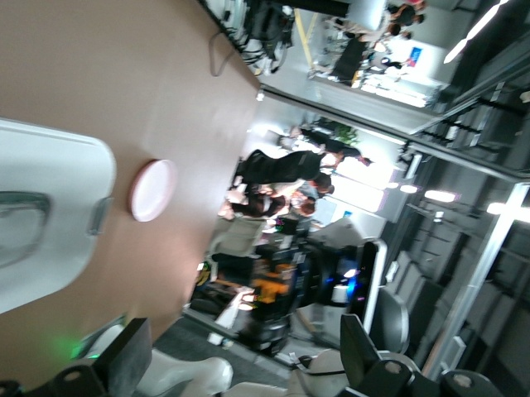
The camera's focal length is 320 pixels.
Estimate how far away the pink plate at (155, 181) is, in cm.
88.2
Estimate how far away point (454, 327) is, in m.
1.352
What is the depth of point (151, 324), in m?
1.288
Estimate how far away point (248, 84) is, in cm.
131.7
